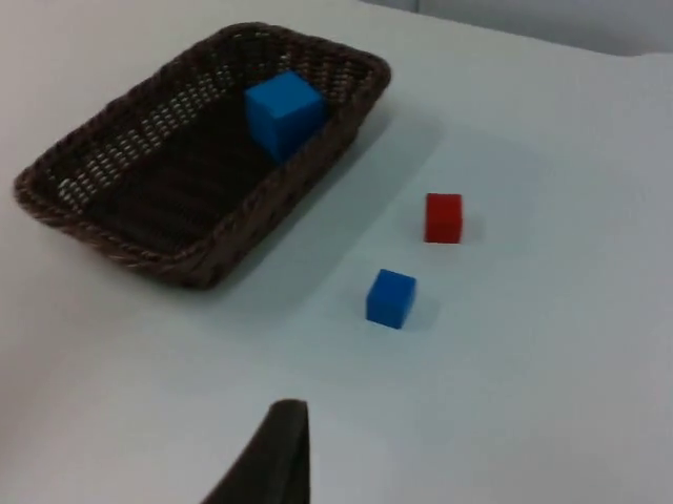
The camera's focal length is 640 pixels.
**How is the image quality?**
The picture is slightly soft and a little dim, but the objects are easy to make out.

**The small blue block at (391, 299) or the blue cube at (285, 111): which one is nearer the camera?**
The nearer one is the small blue block.

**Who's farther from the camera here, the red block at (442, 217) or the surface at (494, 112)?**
The surface at (494, 112) is deeper.

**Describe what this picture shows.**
A dark woven basket with a blue block inside sits on a pale surface, with a smaller blue block and a red block lying beside it and a dark gripper part at the bottom edge.

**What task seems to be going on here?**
Putting blocks into a basket

